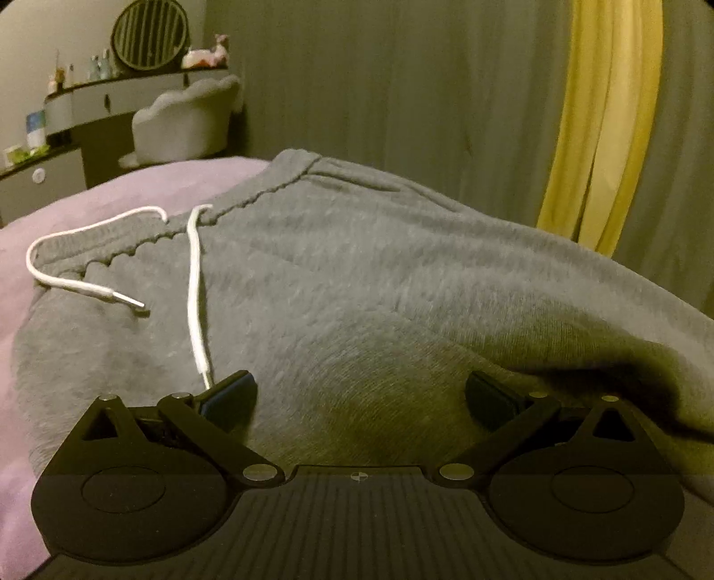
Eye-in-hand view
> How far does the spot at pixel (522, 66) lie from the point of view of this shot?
Around 70.4 cm.
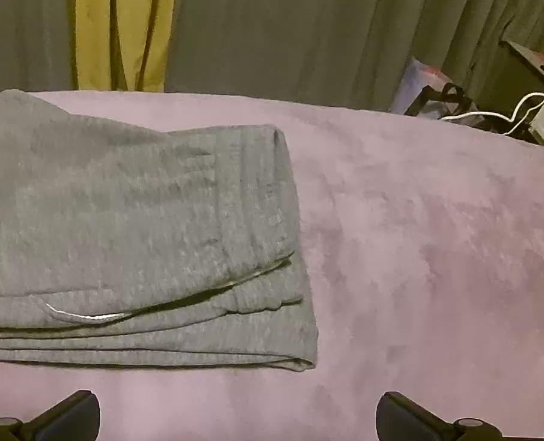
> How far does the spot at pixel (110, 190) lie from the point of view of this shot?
Around 37.3 cm.
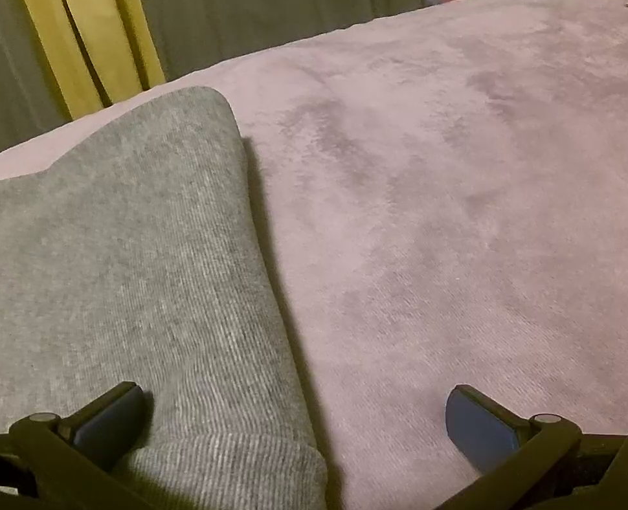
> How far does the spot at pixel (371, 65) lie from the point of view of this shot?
Around 34.4 cm.
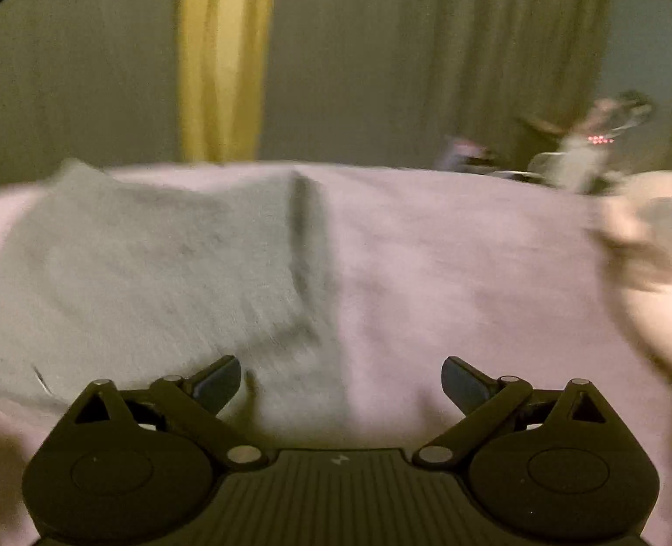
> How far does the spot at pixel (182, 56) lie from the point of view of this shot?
Around 82.1 cm.
